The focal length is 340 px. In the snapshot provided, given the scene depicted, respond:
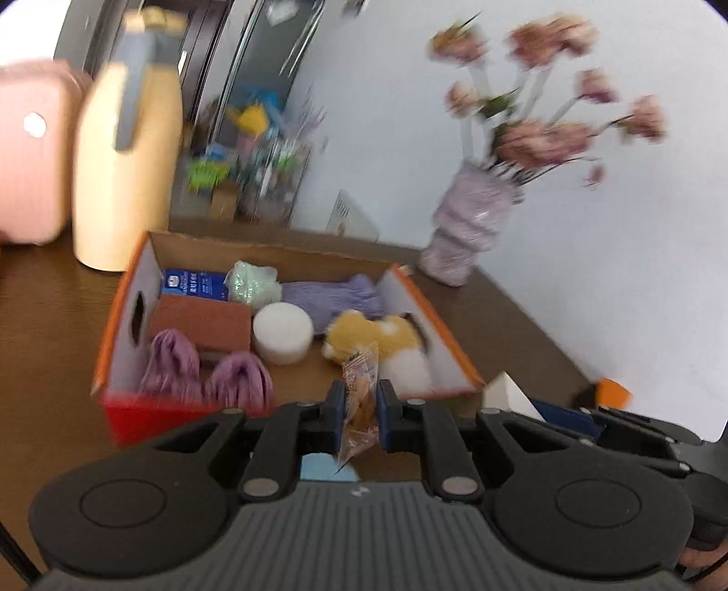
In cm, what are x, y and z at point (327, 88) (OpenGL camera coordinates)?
(-21.7, 134.0, -181.5)

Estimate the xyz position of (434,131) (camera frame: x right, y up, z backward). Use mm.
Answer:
(248, 590, -1045)

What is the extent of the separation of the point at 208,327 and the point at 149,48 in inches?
11.00

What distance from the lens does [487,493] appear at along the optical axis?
55mm

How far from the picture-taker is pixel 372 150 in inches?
53.66

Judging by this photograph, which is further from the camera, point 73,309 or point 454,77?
point 454,77

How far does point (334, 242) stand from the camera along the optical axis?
0.632 metres

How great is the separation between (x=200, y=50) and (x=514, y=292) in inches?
176.74

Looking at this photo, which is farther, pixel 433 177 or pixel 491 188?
pixel 433 177

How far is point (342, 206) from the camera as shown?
1518 mm

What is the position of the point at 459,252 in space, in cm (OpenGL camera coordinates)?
(18.9, 9.8, -63.6)

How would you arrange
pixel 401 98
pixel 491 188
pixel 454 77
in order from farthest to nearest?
pixel 401 98
pixel 454 77
pixel 491 188

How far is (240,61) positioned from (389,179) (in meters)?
2.055

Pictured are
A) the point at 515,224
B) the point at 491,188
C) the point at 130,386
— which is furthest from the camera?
the point at 515,224

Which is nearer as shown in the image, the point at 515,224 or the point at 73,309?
the point at 73,309

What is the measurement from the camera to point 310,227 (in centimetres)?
185.0

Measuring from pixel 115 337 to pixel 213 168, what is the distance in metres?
2.514

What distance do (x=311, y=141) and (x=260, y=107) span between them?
698 mm

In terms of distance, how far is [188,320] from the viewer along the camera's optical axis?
0.294 meters

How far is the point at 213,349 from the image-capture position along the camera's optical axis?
0.925ft

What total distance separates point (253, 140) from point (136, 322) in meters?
2.325

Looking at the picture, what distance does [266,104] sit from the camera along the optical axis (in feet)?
6.834

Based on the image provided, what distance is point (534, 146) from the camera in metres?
0.379
